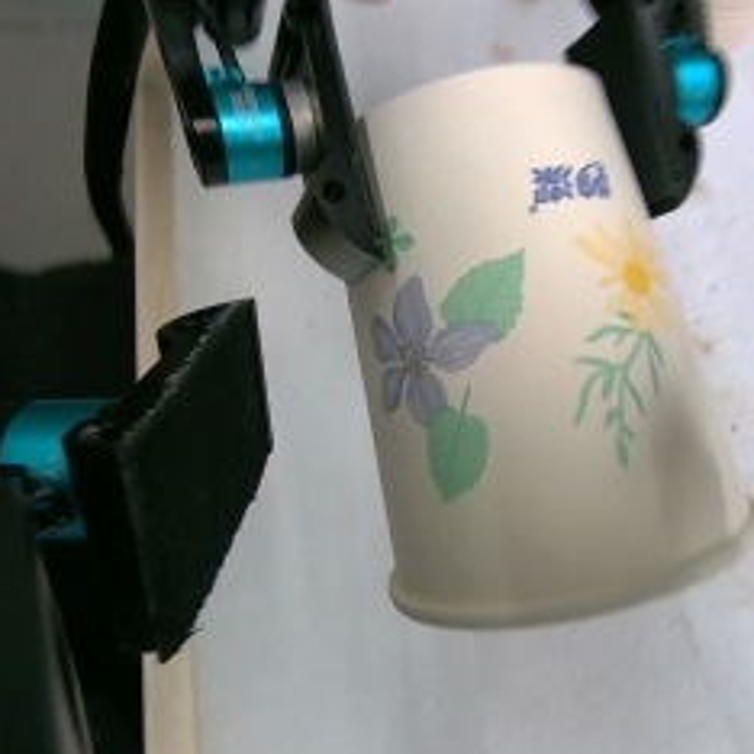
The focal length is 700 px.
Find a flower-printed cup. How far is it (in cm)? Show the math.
Position in the image: (568, 504)
Opposite edges: (503, 70), (580, 613)
Size in the image = √((580 − 503)² + (613 − 70)²) = 548 px
Physical size ≈ 8.3 cm
Depth = focal length × physical size ÷ size in the image = 700 × 8.3 ÷ 548 = 10.6 cm
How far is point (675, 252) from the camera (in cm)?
27.4
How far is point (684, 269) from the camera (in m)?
0.27
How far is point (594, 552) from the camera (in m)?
0.10
